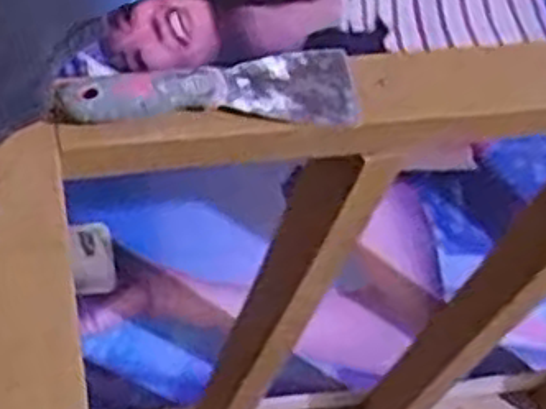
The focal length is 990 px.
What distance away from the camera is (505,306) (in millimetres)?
1583

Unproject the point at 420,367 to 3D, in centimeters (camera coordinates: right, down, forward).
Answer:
(22.7, 25.6, 162.2)

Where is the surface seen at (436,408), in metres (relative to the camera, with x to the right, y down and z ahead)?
(0.245, 0.311, 1.581)

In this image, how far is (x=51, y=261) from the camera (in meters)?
0.598

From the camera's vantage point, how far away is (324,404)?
1.635 meters

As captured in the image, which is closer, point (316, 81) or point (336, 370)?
point (316, 81)

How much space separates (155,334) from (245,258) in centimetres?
18.2

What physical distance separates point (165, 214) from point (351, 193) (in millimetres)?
836

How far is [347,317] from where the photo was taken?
1.704 meters

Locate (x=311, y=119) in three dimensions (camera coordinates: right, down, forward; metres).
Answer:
(0.025, -0.058, 0.680)

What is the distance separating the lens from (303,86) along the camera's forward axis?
0.700 metres

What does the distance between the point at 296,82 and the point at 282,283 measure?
33.8 cm

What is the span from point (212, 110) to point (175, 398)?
87.2 cm

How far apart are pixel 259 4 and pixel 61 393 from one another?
5.772 ft

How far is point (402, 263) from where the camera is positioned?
1744mm

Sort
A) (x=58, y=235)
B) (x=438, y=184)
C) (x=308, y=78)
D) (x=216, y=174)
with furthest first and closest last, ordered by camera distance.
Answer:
1. (x=438, y=184)
2. (x=216, y=174)
3. (x=308, y=78)
4. (x=58, y=235)

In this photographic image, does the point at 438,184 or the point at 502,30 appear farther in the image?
the point at 502,30

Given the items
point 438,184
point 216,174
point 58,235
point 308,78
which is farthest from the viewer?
point 438,184

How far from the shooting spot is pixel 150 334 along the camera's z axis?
4.982 feet

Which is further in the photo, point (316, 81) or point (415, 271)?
point (415, 271)

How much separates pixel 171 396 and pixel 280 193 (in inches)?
13.81

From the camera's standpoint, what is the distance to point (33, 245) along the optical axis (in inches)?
23.59

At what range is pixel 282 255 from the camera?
3.229 feet
